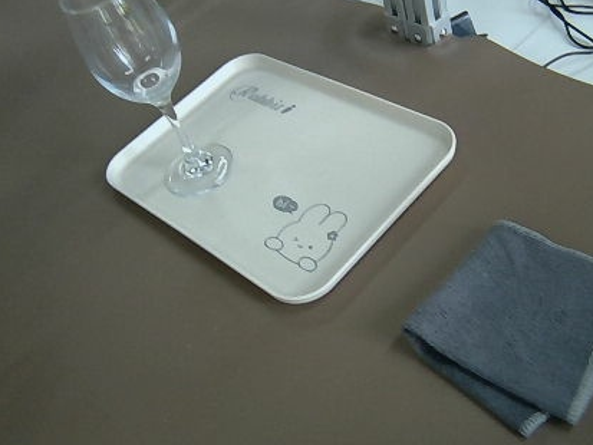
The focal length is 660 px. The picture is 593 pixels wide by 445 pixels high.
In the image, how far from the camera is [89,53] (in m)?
0.54

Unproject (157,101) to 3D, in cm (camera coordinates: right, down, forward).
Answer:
(-11.9, -10.4, 58.0)

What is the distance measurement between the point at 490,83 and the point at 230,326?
33.2 cm

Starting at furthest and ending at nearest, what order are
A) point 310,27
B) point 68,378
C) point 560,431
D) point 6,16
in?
point 6,16
point 310,27
point 68,378
point 560,431

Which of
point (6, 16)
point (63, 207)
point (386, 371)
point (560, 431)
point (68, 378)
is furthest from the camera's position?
point (6, 16)

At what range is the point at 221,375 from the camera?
49.7 centimetres

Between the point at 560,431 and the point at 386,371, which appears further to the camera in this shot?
the point at 386,371

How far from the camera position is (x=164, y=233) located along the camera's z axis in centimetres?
61.9

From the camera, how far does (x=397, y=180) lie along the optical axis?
1.881 feet

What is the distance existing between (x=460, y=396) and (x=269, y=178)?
0.28 m

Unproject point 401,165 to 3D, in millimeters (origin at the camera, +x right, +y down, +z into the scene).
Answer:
(93, -50, 583)

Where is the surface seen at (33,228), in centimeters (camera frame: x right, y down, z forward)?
(-26.2, 0.7, 68.0)

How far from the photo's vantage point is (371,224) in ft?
1.80

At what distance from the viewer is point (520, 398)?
41.0 cm

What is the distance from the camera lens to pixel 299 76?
70.7cm

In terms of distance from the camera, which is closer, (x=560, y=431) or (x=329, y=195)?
(x=560, y=431)

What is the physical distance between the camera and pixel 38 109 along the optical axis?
0.83 metres

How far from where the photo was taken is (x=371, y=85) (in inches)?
26.42

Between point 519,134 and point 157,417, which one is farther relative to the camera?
point 519,134

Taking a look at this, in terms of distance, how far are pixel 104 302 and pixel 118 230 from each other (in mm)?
84

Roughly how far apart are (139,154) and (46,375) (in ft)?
0.83

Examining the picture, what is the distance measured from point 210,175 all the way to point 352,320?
0.750 ft

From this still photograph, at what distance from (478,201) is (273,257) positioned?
0.17m
